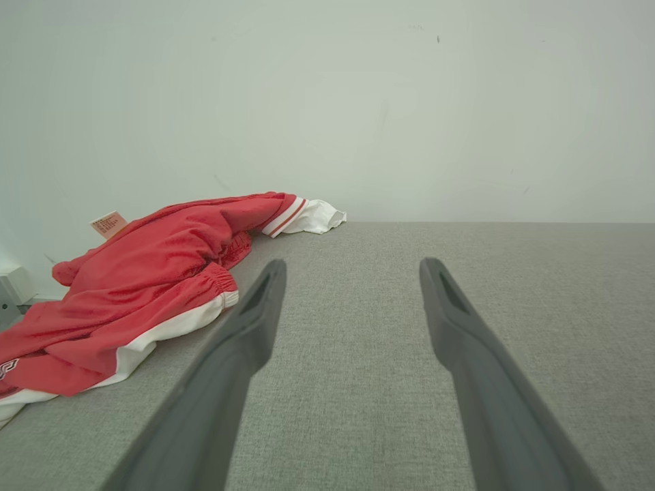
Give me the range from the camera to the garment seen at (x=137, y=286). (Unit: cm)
approx. 29.6 cm
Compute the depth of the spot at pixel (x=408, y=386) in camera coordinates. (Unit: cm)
approx. 22.4 cm
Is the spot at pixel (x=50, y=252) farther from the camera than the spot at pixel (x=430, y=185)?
yes
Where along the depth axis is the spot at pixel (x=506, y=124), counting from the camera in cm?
approx. 55.8 cm
